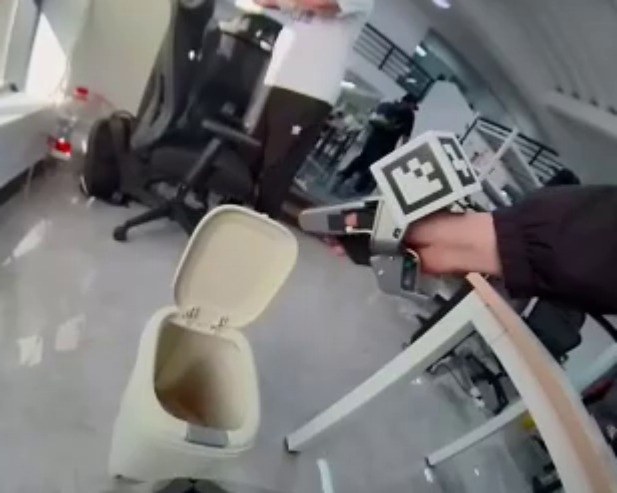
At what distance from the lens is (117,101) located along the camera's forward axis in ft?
4.261

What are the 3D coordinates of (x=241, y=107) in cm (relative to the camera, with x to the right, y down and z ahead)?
(-31.1, -75.2, 161.1)

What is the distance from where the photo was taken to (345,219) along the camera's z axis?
35.6 cm

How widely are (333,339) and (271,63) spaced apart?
56.78 inches

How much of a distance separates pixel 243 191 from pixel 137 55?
86.3cm

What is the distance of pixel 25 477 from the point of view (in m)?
0.305

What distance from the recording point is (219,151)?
1.129 metres

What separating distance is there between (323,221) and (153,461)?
450mm

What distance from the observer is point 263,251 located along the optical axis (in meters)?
0.534

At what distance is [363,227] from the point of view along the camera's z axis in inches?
13.70

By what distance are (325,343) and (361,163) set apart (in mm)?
3397

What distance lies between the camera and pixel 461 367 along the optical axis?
2606 millimetres

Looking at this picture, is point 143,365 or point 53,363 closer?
point 143,365

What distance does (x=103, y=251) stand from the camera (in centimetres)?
102.8

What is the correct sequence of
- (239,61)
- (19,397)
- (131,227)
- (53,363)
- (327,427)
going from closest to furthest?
(19,397) → (53,363) → (327,427) → (131,227) → (239,61)

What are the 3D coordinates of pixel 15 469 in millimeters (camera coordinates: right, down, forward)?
(-579, 448, 302)

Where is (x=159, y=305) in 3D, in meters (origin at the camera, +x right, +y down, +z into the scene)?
(-0.528, 0.200, 0.985)

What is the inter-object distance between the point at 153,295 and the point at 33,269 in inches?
17.91

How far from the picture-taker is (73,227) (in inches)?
40.65

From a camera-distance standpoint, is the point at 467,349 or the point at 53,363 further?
the point at 467,349

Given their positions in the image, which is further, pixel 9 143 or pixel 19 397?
pixel 9 143

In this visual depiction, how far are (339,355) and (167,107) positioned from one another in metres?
1.336

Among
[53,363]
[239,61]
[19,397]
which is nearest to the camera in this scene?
[19,397]
